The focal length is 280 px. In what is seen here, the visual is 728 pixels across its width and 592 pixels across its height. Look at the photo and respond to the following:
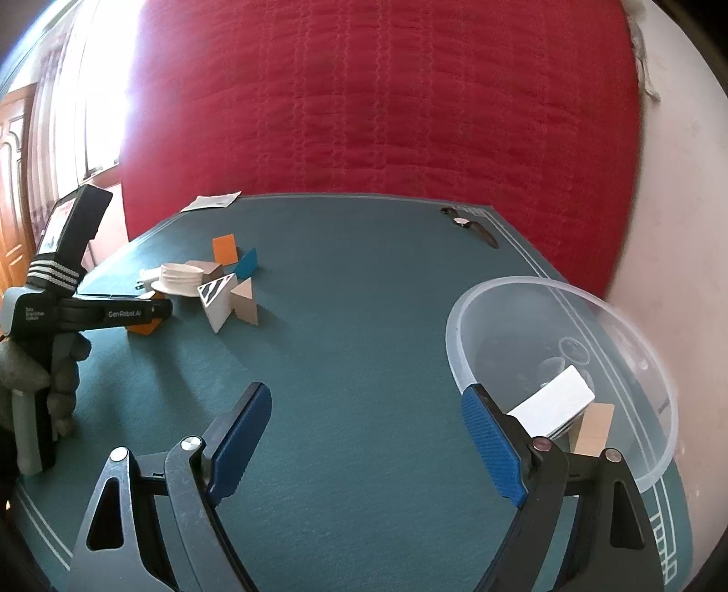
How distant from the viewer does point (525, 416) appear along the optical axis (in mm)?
147

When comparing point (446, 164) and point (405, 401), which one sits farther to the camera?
point (446, 164)

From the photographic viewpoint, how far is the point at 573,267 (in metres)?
0.66

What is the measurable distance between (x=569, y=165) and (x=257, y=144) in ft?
2.68

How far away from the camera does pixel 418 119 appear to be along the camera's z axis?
53.3 centimetres

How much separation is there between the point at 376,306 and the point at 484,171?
0.53m

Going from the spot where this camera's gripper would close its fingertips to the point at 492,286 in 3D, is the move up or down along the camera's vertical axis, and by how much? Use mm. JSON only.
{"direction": "up", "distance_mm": 56}

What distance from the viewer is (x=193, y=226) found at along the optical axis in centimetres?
46.9

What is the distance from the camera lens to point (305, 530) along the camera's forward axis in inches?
4.13

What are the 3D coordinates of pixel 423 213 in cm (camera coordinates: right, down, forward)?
(11.4, -18.3, 51.6)

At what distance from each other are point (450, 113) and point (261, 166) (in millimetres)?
485

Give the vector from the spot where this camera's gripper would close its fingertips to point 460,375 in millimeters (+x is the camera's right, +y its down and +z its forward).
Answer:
(54, 2, 22)

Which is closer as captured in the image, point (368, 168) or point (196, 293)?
point (196, 293)

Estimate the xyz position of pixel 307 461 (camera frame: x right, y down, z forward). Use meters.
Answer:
(-0.032, 0.086, 0.138)

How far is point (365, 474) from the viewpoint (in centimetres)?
13.4

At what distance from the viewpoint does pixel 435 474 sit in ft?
0.44

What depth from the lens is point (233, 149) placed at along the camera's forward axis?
0.60 meters

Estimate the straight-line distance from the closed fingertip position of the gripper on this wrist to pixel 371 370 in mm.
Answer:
69

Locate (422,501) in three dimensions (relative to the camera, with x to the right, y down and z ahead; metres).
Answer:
(0.031, 0.102, 0.120)

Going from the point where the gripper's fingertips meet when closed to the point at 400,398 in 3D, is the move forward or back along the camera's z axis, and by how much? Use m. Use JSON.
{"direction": "forward", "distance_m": 0.049}

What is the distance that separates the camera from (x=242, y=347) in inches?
8.29

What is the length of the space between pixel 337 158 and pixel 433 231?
34.1 cm

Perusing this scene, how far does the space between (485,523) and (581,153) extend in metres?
0.82

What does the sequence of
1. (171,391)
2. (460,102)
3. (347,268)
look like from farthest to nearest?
(460,102) > (347,268) > (171,391)

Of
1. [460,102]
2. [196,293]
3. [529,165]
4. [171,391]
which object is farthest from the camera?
[529,165]

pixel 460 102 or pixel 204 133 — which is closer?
pixel 460 102

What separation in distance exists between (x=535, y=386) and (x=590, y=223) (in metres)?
0.72
